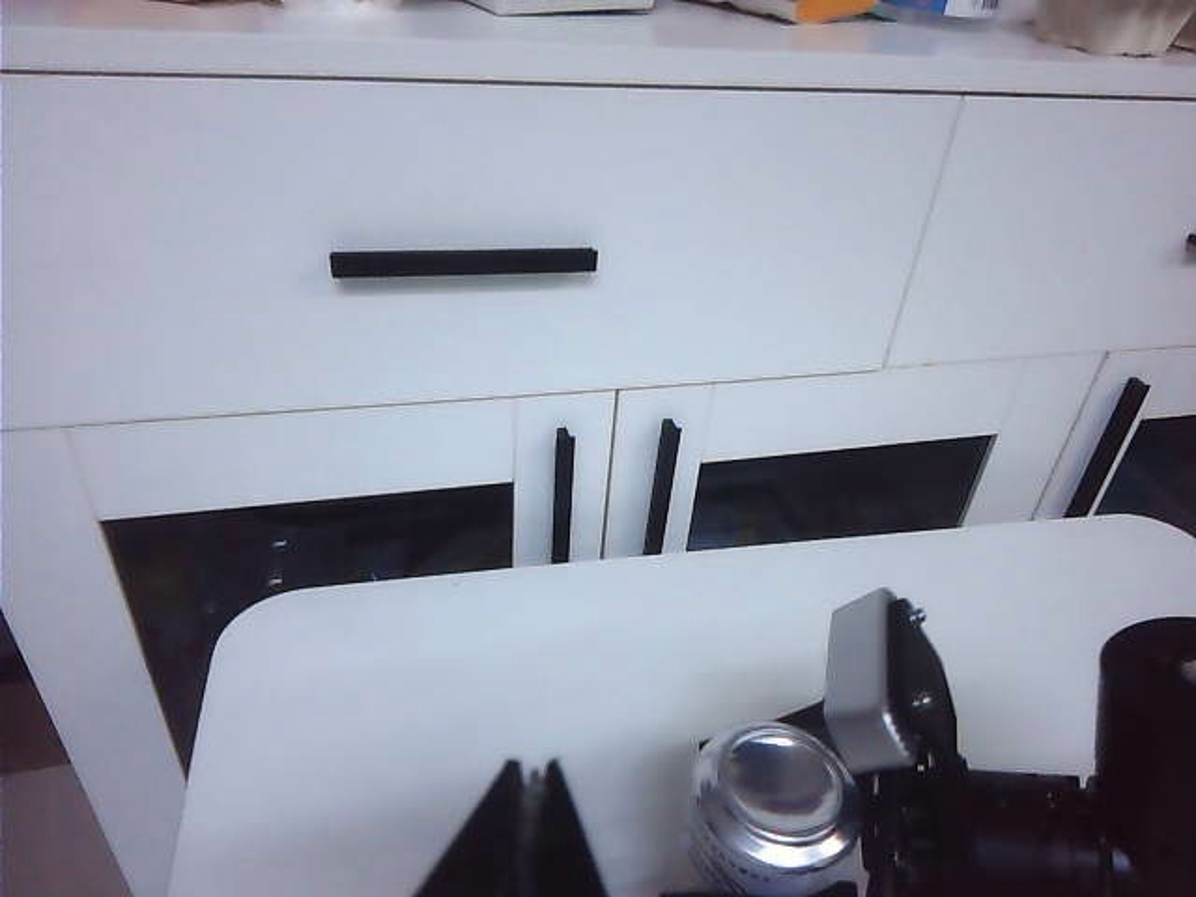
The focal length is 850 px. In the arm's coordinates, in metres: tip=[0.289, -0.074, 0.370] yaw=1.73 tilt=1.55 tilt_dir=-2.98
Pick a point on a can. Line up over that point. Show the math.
Can: pixel (783, 808)
Spot straight below the gripper: below the picture
Gap right in the picture ≈ 0.084 m
Gap up in the picture ≈ 0.150 m
Picture right, in the arm's axes = (cos(yaw), sin(yaw)) = (cos(1.73), sin(1.73)) = (-0.159, 0.987)
Picture up, in the arm's axes = (-sin(yaw), cos(yaw)) = (-0.987, -0.159)
Move = gap right * picture right + gap up * picture up = 0.084 * (-0.159, 0.987) + 0.150 * (-0.987, -0.159) = (-0.161, 0.059) m
Target = tip + move = (0.289, -0.074) + (-0.161, 0.059) = (0.128, -0.015) m
Distance to move = sqrt((-0.161)^2 + 0.059^2) = 0.171 m
Lined up to begin with (within 0.02 m)? 0.171 >= 0.02, so no
